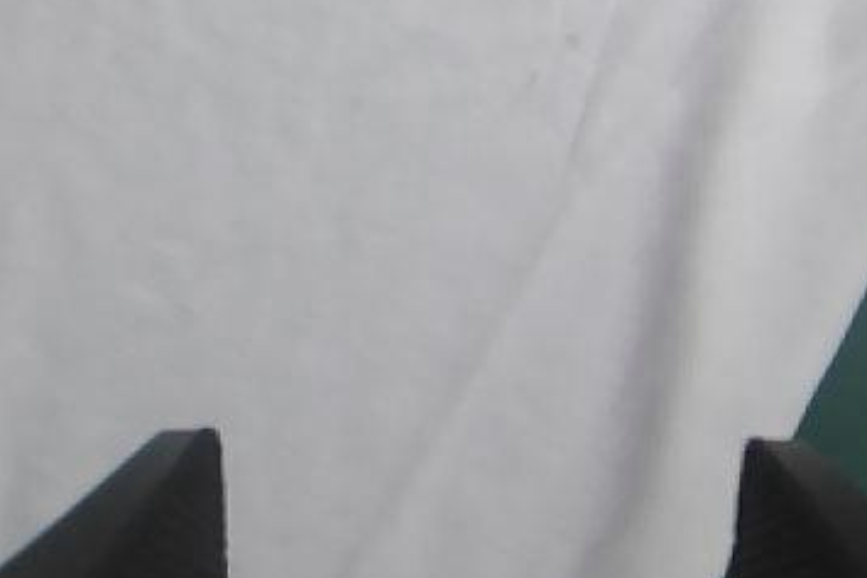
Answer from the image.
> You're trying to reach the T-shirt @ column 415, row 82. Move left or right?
Left.
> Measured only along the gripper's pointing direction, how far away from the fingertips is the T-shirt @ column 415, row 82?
212mm.
